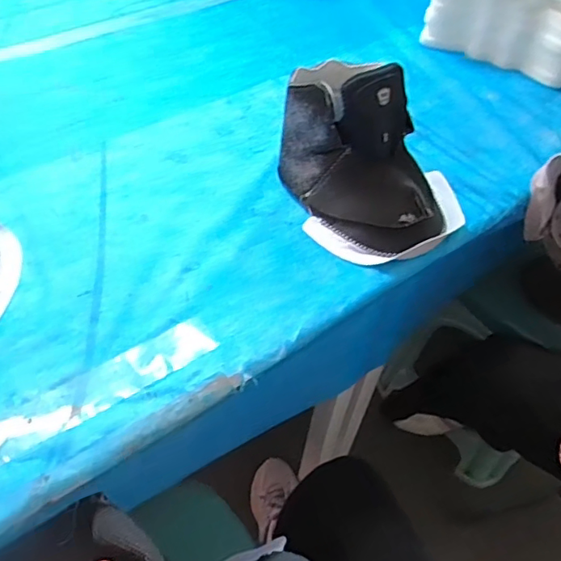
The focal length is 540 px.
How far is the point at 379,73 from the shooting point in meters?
0.597

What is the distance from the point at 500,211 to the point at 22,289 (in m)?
0.595

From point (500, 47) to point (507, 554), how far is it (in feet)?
3.526

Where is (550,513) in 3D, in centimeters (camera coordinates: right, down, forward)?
(59.3, 51.1, 118.0)

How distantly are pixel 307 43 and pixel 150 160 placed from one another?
16.99 inches

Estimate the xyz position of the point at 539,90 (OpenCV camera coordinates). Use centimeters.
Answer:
(43.8, -32.0, 91.0)

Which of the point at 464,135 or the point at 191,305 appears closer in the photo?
the point at 191,305

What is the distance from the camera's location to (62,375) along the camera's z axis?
517 millimetres

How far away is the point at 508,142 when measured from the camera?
0.804 m

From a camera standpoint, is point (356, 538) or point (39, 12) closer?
point (356, 538)

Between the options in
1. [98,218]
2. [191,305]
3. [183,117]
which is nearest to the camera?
[191,305]

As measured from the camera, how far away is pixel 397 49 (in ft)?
3.157

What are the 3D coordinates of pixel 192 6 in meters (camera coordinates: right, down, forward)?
(-0.173, -0.540, 1.063)

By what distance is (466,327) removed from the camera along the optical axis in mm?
1097

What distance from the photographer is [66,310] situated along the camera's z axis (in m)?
0.566

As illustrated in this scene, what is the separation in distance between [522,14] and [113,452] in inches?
34.80

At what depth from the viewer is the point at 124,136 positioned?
76.2 cm

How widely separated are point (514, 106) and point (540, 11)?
0.147 m

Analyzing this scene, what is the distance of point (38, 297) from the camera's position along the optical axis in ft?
1.892

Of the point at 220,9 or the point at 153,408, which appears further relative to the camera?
the point at 220,9

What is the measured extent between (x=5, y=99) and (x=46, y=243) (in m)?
0.335

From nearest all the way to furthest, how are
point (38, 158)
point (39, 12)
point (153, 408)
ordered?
point (153, 408), point (38, 158), point (39, 12)

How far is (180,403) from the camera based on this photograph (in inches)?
19.62
